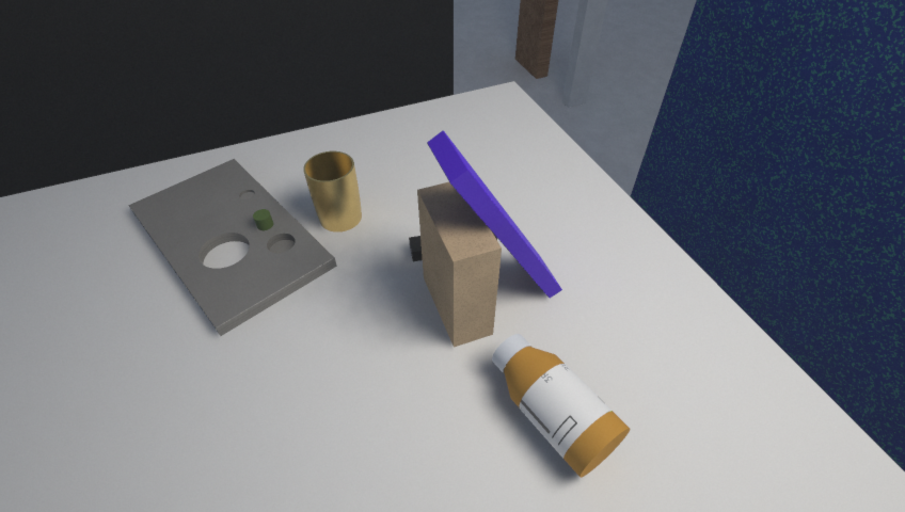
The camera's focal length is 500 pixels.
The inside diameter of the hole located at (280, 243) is 3 centimetres.
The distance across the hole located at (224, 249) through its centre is 5 centimetres.
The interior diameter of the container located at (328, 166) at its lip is 4 centimetres.
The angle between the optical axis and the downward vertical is 42 degrees.
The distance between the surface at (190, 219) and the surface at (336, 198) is 16 centimetres.
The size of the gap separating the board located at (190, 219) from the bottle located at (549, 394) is 18 centimetres.
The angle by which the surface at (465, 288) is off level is 90 degrees.
